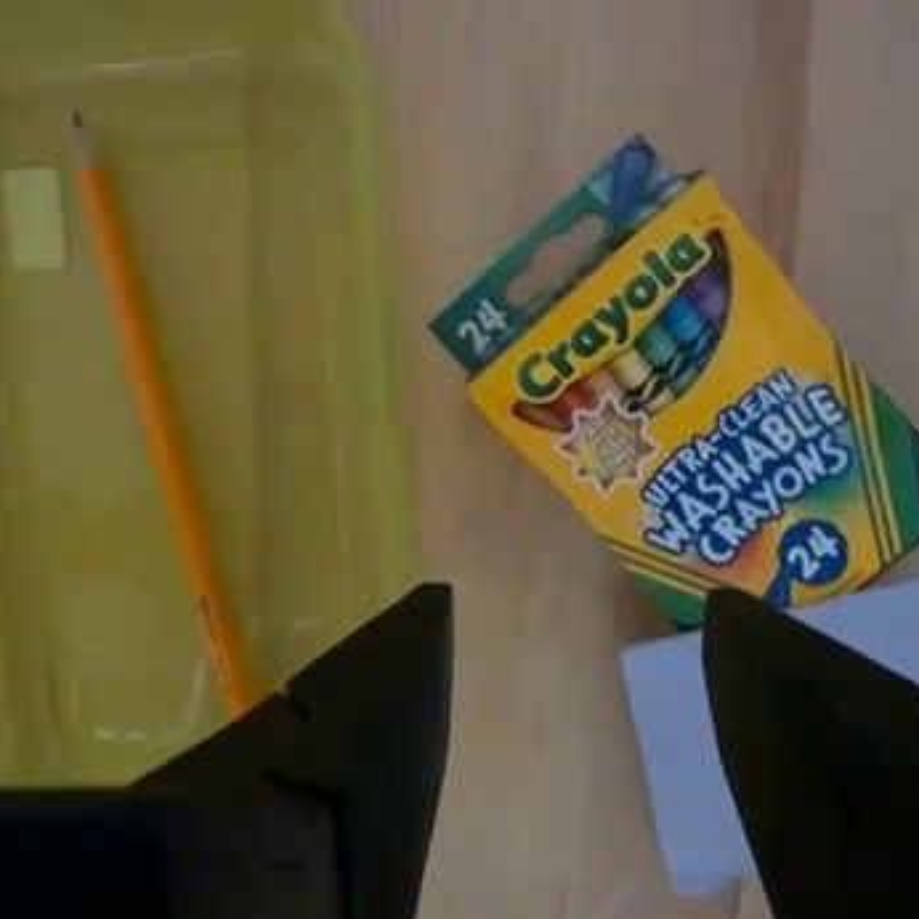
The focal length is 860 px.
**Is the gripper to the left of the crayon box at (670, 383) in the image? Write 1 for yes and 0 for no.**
1

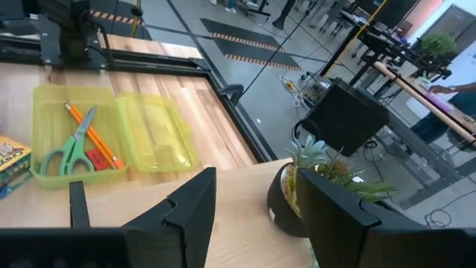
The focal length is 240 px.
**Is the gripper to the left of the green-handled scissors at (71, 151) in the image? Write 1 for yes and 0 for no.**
0

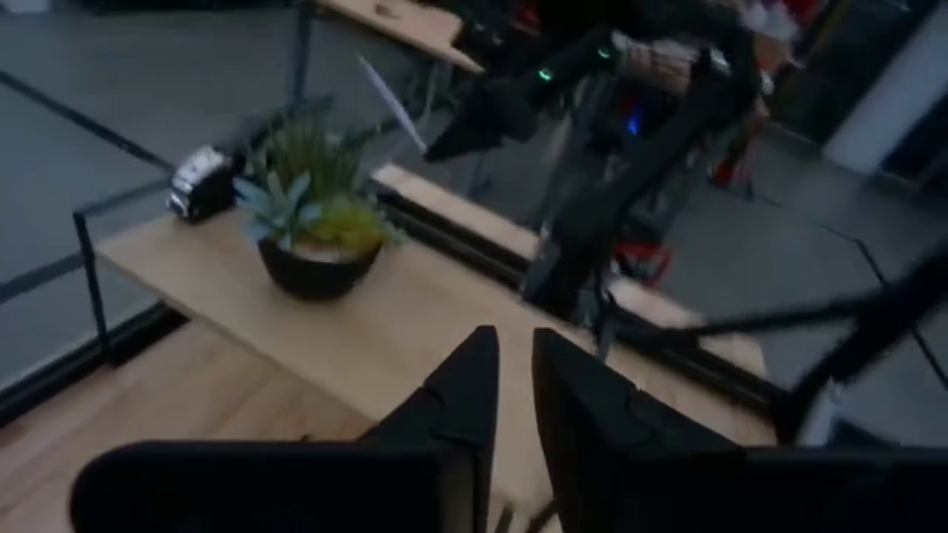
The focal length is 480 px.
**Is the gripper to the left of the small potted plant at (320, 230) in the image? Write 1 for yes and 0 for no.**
0

